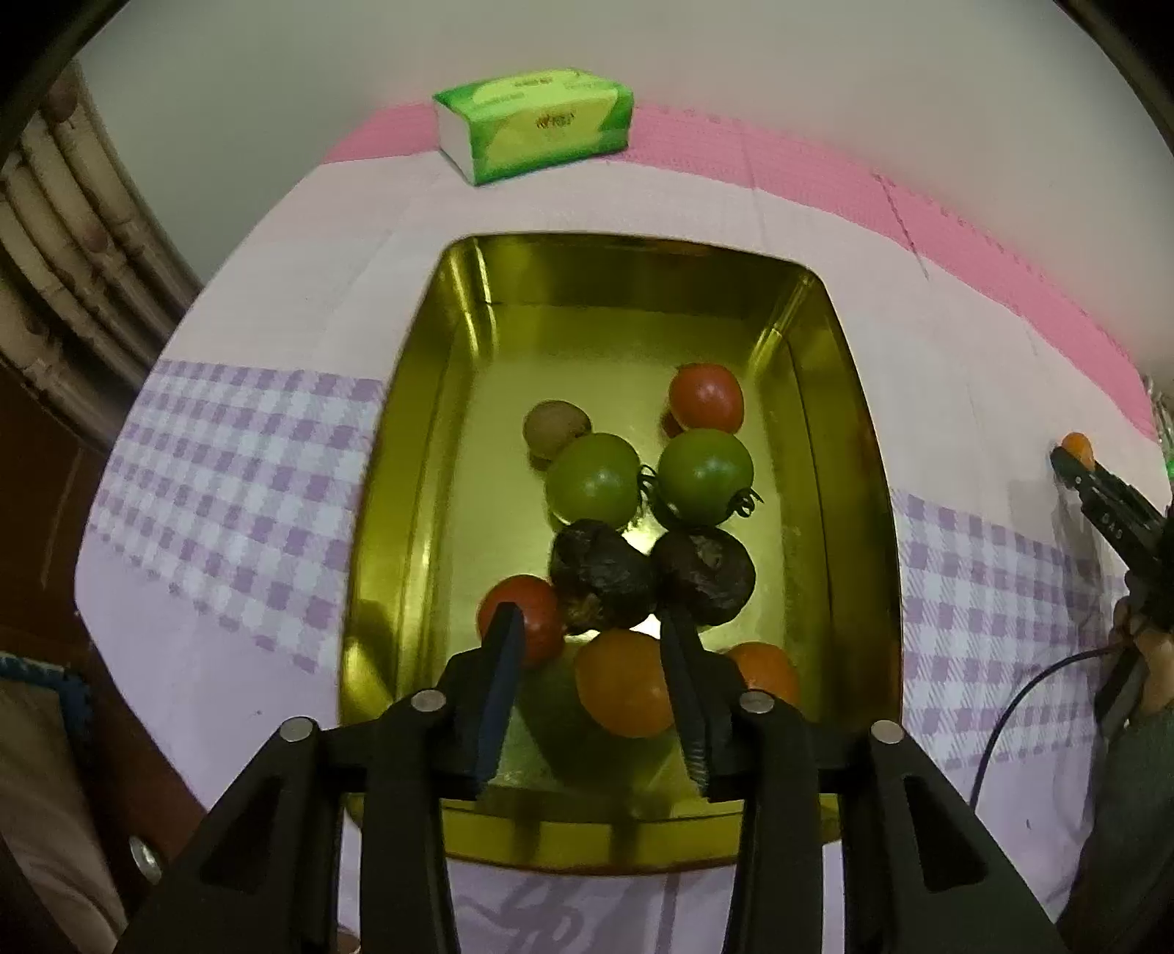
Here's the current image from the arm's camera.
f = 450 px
toward the dark wrinkled fruit @ 601,577, the camera-relative depth direction for the green tissue pack: closer
The way the gold tin tray @ 593,323 must go, vertically in the frame, to land at the green tissue pack is up.
the depth move for the green tissue pack to reach the orange @ 621,687, relative to the camera, is closer
Along the image's vertical axis, the orange @ 621,687 is displaced from the green tissue pack in this direction: down.
